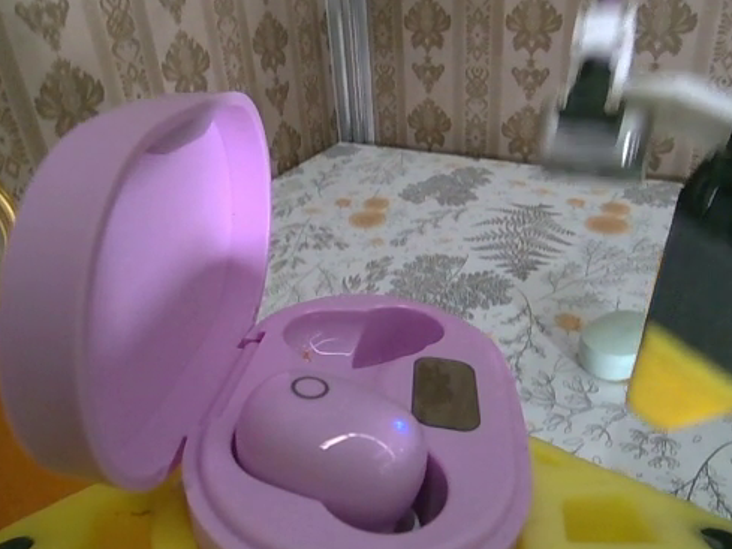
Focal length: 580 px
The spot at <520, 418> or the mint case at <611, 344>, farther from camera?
The mint case at <611, 344>.

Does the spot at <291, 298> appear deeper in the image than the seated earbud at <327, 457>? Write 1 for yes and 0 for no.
1

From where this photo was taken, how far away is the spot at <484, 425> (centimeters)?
7.0cm.

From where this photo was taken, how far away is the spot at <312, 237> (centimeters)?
59.3cm.

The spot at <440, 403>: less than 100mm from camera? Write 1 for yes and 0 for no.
1

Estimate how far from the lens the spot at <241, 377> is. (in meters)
0.074m.

